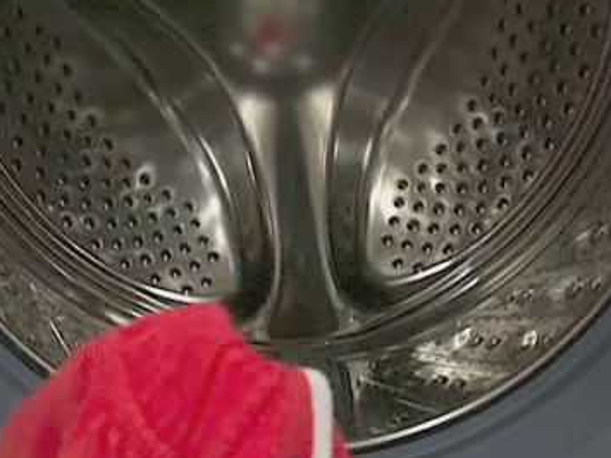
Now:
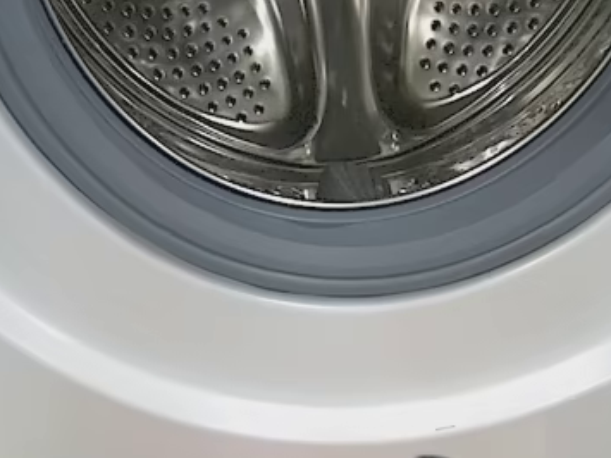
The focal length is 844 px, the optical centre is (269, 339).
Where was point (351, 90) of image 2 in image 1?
[308, 265]
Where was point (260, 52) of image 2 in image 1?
[208, 225]
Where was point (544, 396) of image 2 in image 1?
out of view
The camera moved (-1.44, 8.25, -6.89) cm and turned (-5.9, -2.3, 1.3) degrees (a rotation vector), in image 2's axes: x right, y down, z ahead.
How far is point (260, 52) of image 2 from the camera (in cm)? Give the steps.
In image 1: (208, 225)
Lens distortion: small
With the camera's turn undone = (208, 225) rotated by (5.9, 2.3, -1.3) degrees = (238, 136)
Shift in y = 136 - 52 = 84 px
Pixels from centre = 136 - 339 = -203 px
Depth = (focal length × move down - pixels from centre × move ahead) / shift = (844 × 8.25 - (-203) × (-6.89)) / 84 = (6963 - 1398.67) / 84 = 5564.33 / 84 = 66.2 cm
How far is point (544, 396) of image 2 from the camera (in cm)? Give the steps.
In image 1: out of view, so can't triangulate
Depth ≈ 41.4 cm
